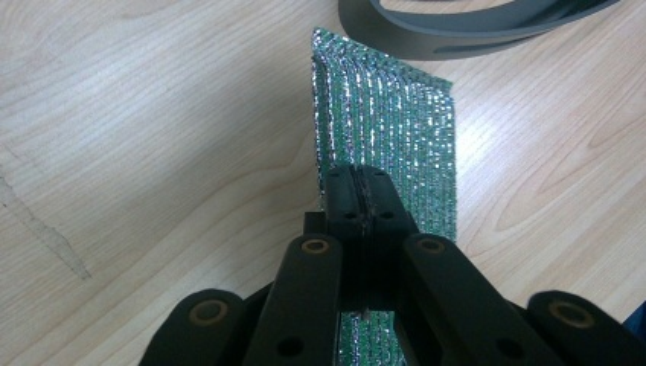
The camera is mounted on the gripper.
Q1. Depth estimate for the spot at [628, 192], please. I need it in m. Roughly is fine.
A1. The depth is 0.23 meters.

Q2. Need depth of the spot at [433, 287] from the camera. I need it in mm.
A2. Roughly 61 millimeters from the viewpoint.

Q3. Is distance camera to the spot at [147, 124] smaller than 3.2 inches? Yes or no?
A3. no

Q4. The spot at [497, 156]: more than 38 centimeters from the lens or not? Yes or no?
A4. no

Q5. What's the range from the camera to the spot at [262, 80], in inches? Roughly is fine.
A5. It's roughly 7 inches from the lens.

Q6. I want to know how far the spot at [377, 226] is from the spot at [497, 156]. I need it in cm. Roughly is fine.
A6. Roughly 17 centimeters in a straight line.

